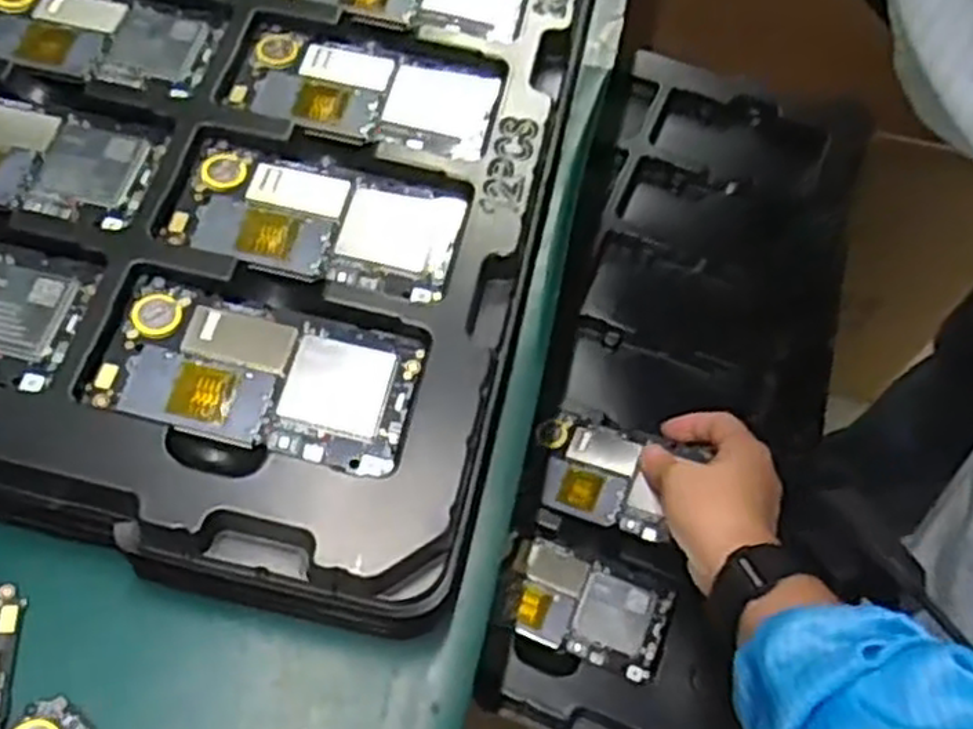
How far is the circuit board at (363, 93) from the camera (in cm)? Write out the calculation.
Edge pixels: (244, 62), (492, 119)
Real size ≈ 12.4 cm
Apparent size = √((492 − 244)² + (119 − 62)²) = 254 px
Focal length ≈ 900 px
Distance from the camera = focal length × real size ÷ apparent size = 900 × 12.4 ÷ 254 = 43.9 cm
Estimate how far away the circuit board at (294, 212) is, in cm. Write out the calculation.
Edge pixels: (186, 183), (455, 255)
Real size ≈ 12.4 cm
Apparent size = √((455 − 186)² + (255 − 183)²) = 278 px
Distance from the camera = focal length × real size ÷ apparent size = 900 × 12.4 ÷ 278 = 40.1 cm
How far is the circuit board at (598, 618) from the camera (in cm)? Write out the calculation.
Edge pixels: (509, 582), (662, 641)
Real size ≈ 10.1 cm
Apparent size = √((662 − 509)² + (641 − 582)²) = 164 px
Distance from the camera = focal length × real size ÷ apparent size = 900 × 10.1 ÷ 164 = 55.4 cm
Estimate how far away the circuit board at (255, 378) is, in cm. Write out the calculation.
Edge pixels: (111, 340), (410, 412)
Real size ≈ 12.5 cm
Apparent size = √((410 − 111)² + (412 − 340)²) = 308 px
Distance from the camera = focal length × real size ÷ apparent size = 900 × 12.5 ÷ 308 = 36.5 cm
